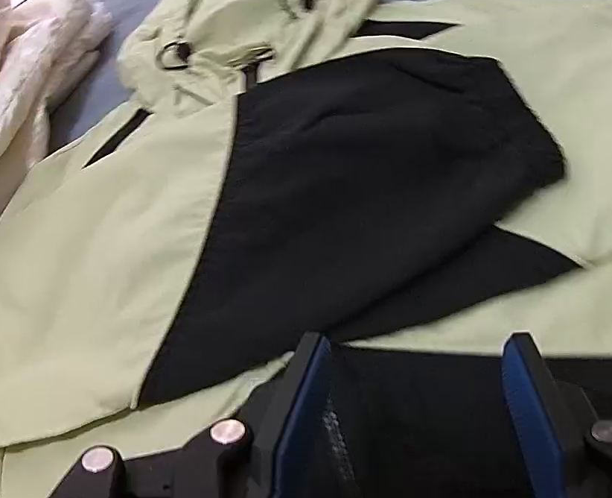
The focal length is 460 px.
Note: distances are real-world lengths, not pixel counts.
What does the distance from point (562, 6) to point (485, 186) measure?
205 mm

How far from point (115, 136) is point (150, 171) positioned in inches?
2.91

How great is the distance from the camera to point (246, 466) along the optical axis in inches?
2.99

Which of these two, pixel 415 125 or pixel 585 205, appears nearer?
pixel 585 205

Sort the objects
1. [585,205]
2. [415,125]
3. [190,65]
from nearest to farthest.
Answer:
[585,205] < [415,125] < [190,65]

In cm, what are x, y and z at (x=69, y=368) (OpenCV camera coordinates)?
(-14.9, 7.2, 24.7)

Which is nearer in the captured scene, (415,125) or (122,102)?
(415,125)

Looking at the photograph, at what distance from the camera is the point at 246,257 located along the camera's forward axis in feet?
0.798

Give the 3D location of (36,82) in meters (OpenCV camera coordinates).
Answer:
(-0.264, -0.145, 0.355)

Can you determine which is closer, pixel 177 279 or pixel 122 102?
pixel 177 279

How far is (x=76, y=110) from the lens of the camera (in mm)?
425

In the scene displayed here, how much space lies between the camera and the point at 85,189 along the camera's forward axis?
1.054 feet

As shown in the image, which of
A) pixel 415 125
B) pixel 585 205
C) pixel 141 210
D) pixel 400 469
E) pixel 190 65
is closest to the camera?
pixel 400 469

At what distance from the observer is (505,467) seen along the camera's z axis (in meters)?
0.151

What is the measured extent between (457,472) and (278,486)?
118 millimetres

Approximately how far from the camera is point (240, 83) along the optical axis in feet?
1.117

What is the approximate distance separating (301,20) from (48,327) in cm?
30.1

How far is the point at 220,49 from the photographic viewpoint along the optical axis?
1.216 feet

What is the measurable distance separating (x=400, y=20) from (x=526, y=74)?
0.118 meters

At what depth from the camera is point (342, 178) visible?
246 millimetres

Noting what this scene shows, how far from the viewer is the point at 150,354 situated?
234 mm

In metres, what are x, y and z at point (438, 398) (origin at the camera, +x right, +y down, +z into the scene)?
(0.053, 0.063, 0.177)

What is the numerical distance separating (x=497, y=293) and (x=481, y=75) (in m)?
0.147
